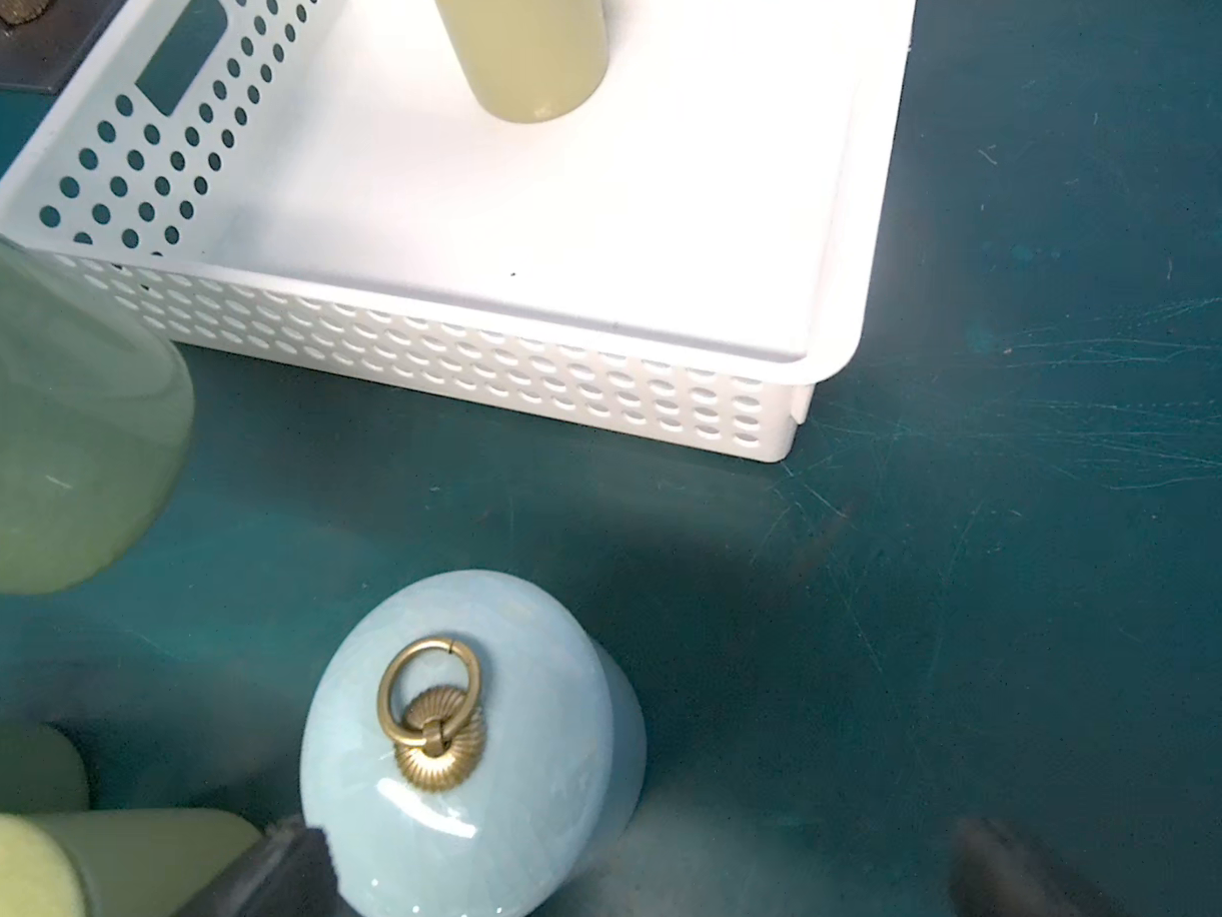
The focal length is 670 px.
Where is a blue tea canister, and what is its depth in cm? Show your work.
Location: (472, 735)
Opposite edges: (351, 631), (565, 880)
Apparent size = √((565 - 351)² + (880 - 631)²) = 328 px
True size ≈ 8.2 cm
Depth = focal length · true size / apparent size = 670 · 8.2 / 328 = 16.7 cm
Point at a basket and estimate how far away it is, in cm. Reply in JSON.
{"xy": [613, 267], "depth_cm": 32.4}
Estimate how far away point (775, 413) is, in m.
0.23
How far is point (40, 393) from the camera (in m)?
0.15
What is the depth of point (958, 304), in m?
0.29
